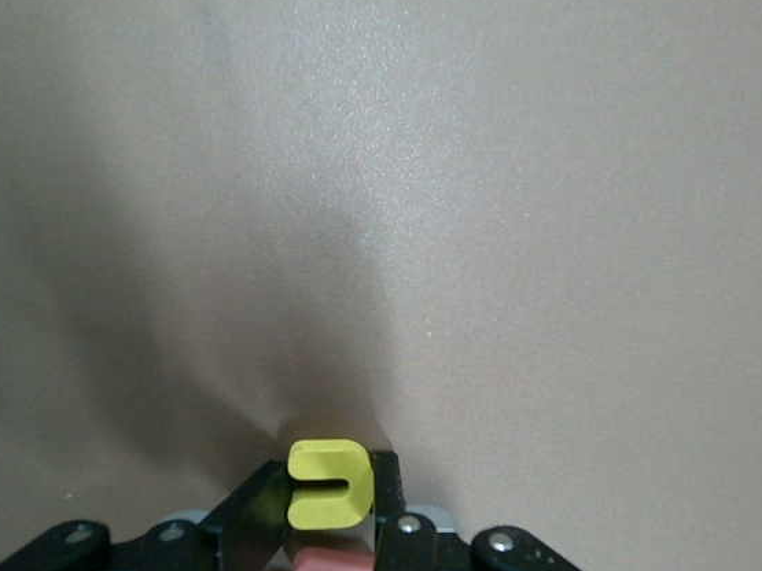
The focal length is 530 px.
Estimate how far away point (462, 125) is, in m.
0.150
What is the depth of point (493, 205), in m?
0.153
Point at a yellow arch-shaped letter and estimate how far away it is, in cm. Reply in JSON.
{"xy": [359, 483], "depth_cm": 14.3}
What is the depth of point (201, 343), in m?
0.148
